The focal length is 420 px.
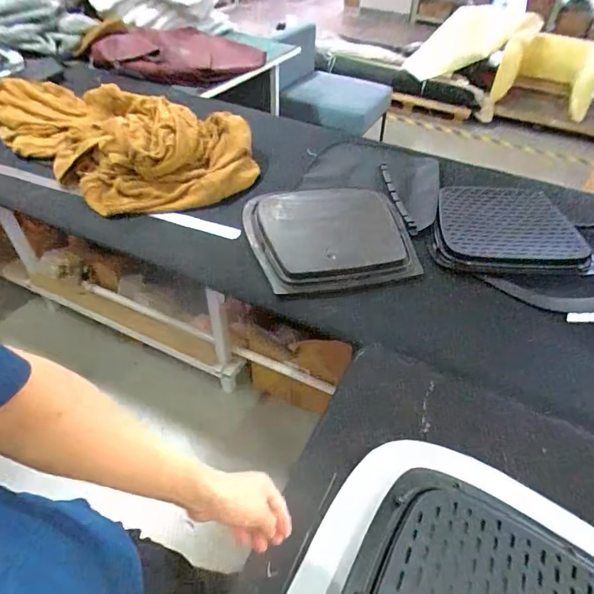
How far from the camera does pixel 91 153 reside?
1.281 m

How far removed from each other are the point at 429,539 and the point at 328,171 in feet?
3.857

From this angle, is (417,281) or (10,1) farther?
(10,1)

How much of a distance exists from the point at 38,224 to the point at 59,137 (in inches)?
17.12

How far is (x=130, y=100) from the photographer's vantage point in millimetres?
1424

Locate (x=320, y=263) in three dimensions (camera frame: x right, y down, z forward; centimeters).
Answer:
(5.8, -8.0, 100.6)

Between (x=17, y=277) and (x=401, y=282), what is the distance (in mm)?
1566

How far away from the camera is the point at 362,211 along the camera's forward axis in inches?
45.05

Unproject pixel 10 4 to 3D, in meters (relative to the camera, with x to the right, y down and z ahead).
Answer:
(-1.273, -1.304, 1.955)

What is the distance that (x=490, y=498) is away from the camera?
627mm

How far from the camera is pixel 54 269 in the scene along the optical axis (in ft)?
5.714

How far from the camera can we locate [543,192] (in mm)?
1209

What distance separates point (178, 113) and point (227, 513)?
4.298 ft

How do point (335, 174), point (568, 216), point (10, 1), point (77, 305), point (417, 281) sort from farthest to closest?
point (10, 1) → point (77, 305) → point (335, 174) → point (568, 216) → point (417, 281)

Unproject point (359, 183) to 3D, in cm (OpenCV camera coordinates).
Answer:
(20.3, -36.5, 133.7)

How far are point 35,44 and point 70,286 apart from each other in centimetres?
115.5

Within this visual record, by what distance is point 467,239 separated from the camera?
107.7cm

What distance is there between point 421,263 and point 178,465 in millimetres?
773

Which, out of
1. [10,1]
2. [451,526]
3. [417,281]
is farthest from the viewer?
[10,1]

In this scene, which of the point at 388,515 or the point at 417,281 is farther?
the point at 417,281

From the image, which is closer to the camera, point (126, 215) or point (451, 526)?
point (451, 526)

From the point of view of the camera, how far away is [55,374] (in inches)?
15.99

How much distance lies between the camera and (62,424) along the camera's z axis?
1.293ft
